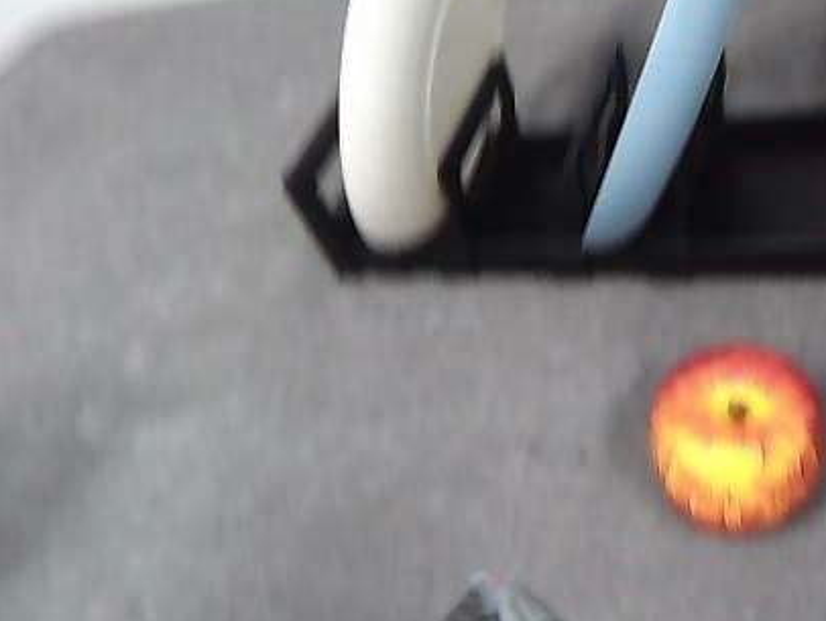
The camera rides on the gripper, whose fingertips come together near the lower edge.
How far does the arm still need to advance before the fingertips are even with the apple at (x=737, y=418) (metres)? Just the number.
0.212

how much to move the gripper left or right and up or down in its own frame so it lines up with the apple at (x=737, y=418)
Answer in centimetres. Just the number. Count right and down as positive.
(9.2, 5.0)

